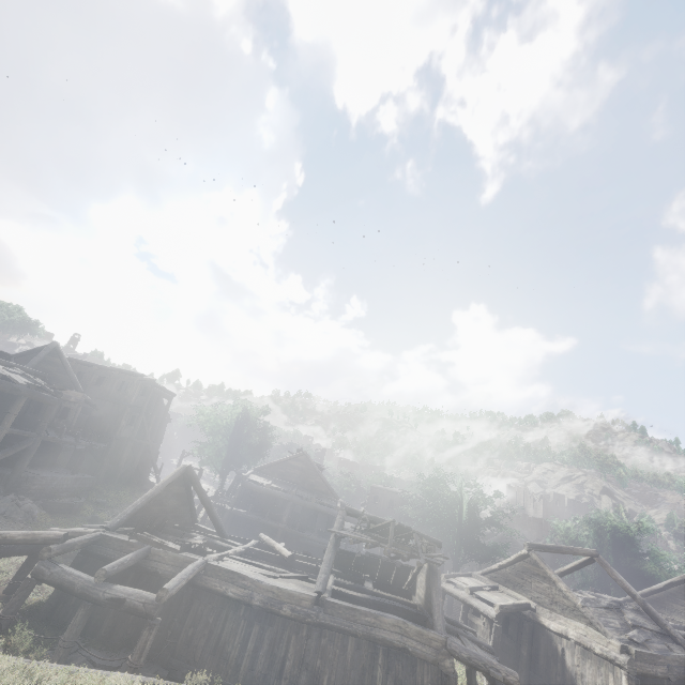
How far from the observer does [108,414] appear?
3091 centimetres

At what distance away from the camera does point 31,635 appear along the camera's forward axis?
10570 millimetres

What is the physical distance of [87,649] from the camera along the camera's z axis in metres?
11.5

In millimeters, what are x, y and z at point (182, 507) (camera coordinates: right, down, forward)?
(-9373, 9686, 20062)

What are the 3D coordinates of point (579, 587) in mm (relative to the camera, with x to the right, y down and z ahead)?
(20582, 21232, 29734)

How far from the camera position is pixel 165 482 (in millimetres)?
17641

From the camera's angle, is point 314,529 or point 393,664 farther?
point 314,529

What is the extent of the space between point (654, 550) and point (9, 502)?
49345mm

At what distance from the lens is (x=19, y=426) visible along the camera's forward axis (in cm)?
2164

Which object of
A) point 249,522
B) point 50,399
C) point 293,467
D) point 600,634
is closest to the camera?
point 600,634

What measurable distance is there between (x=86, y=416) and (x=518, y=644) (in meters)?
36.0

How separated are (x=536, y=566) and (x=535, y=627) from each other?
2.80 meters

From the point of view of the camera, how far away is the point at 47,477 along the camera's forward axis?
21734mm

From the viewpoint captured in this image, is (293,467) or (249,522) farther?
(293,467)

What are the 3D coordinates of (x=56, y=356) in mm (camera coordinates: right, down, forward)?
(-23354, 1179, 27938)

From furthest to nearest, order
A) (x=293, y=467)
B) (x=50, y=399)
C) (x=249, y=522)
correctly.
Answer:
(x=293, y=467)
(x=249, y=522)
(x=50, y=399)

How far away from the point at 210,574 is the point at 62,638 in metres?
4.32

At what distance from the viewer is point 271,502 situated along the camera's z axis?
3112 cm

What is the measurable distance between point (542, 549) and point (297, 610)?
588 inches

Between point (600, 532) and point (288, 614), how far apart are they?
117 ft

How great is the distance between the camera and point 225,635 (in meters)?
12.1

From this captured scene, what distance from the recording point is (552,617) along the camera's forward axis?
17344 mm

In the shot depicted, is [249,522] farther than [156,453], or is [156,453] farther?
[156,453]
